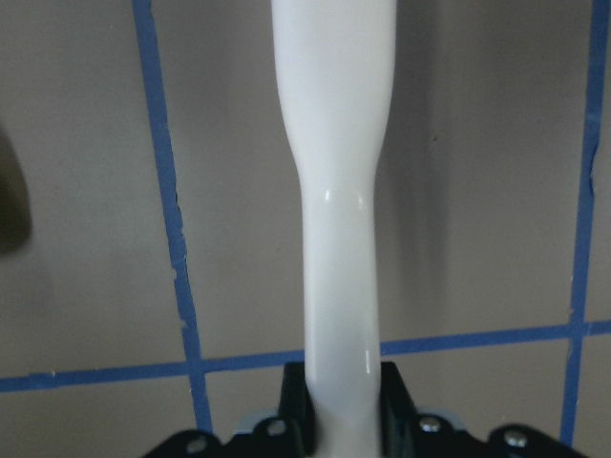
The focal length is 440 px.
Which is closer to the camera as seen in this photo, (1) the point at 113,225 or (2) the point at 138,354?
(1) the point at 113,225

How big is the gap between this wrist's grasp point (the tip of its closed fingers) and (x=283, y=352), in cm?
12.5

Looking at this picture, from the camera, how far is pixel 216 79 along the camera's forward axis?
23.8 centimetres

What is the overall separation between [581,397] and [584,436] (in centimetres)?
3.3

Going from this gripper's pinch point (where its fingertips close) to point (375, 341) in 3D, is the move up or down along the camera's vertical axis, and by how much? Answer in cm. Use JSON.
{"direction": "up", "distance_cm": 2.4}

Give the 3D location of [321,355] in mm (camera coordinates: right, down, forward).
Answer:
(3, 40, 135)

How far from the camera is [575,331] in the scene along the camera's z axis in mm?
288

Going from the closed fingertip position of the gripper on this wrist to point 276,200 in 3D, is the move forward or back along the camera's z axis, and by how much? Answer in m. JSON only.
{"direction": "forward", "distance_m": 0.096}

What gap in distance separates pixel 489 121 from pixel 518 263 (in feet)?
0.296

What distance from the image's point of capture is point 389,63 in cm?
15.0

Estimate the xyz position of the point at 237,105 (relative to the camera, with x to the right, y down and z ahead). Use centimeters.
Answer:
(-4.1, -6.6, 24.2)

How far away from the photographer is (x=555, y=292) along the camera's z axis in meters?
0.280

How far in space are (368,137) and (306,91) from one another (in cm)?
2.5

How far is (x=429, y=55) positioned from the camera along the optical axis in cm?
24.1

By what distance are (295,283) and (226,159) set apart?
84 millimetres

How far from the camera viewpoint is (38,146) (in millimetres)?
241

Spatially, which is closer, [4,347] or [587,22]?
[587,22]

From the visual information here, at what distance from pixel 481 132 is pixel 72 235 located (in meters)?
0.243

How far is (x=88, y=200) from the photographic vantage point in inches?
9.84

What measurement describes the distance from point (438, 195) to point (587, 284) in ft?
0.383

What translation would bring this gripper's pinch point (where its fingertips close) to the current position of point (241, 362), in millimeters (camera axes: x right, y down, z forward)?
(-55, 26, 120)

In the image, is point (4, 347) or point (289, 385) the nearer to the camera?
point (289, 385)

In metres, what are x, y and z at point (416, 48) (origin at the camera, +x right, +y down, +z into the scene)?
(0.057, -0.097, 0.240)

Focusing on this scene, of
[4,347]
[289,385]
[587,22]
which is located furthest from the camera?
[4,347]

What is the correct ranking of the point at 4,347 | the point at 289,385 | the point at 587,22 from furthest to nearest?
the point at 4,347 → the point at 587,22 → the point at 289,385

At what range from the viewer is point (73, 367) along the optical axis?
275 mm

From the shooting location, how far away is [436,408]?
297 mm
